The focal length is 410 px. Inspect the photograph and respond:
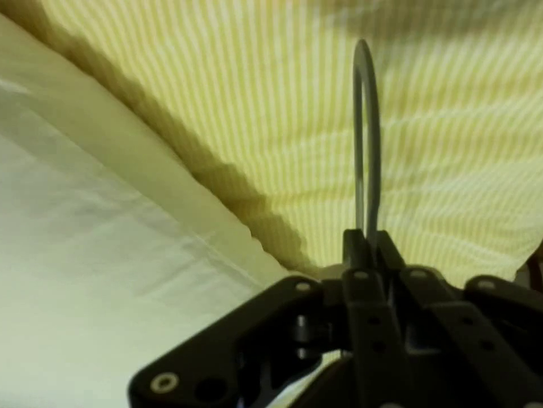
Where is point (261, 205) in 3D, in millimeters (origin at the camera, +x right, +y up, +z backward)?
(-10, -2, -422)

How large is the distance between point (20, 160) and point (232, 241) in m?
0.177

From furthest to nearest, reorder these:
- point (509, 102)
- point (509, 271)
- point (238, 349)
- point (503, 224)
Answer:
point (509, 271), point (503, 224), point (509, 102), point (238, 349)

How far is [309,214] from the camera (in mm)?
425

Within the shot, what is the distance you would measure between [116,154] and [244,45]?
0.109 m

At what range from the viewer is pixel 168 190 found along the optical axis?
311 mm

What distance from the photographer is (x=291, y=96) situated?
0.292 meters

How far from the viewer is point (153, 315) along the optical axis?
32.1 centimetres

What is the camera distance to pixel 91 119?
27.5 centimetres

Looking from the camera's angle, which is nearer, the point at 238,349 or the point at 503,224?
the point at 238,349

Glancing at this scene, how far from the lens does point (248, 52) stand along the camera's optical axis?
26.6 centimetres

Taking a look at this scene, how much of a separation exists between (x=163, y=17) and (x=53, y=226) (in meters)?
0.141

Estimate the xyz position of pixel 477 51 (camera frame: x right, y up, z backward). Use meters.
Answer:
(0.124, 0.091, -0.243)

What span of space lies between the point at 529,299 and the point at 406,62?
0.186 meters

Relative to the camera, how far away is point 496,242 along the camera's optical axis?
0.433 metres

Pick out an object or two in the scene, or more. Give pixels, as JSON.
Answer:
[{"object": "hanger", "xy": [374, 147]}]

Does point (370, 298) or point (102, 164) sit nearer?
point (370, 298)

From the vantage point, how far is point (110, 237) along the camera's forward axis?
28.0cm
